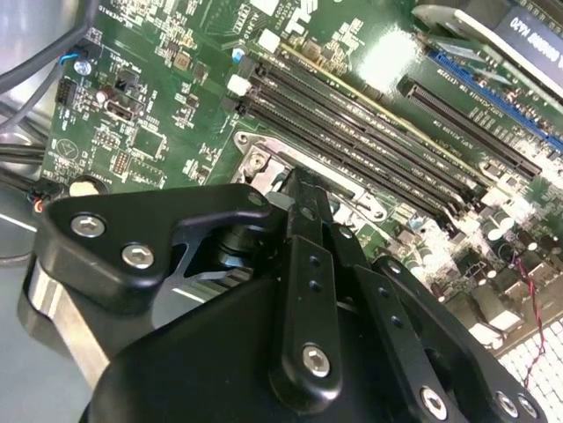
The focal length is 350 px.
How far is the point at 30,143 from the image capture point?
21.6cm

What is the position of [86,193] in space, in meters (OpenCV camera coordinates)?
(-0.116, -0.010, 0.208)

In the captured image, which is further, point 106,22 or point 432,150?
point 432,150

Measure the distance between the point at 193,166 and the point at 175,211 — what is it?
120mm

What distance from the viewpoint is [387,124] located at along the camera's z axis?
182mm

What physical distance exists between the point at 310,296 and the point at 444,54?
0.431 ft

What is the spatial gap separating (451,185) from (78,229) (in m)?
0.191

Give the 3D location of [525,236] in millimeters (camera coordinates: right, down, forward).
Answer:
(152, 16, 213)

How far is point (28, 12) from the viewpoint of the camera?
17.5cm

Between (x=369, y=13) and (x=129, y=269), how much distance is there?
15.3 centimetres

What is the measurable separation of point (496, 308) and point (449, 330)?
0.160 metres

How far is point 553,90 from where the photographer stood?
0.106 metres

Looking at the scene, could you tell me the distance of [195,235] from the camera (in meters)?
0.092

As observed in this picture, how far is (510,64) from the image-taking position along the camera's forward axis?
0.103 m

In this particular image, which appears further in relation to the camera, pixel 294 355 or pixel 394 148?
pixel 394 148

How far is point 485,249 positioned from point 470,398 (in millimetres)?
172

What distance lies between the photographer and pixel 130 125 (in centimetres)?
19.1

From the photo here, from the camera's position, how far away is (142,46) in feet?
0.556

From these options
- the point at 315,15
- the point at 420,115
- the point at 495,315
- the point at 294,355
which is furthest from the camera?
the point at 495,315

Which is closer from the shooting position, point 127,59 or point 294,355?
point 294,355

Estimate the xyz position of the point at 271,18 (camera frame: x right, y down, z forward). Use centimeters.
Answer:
(-0.4, -8.9, 16.1)

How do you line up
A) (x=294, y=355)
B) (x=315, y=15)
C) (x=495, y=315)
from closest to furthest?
(x=294, y=355)
(x=315, y=15)
(x=495, y=315)

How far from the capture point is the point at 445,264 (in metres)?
0.233
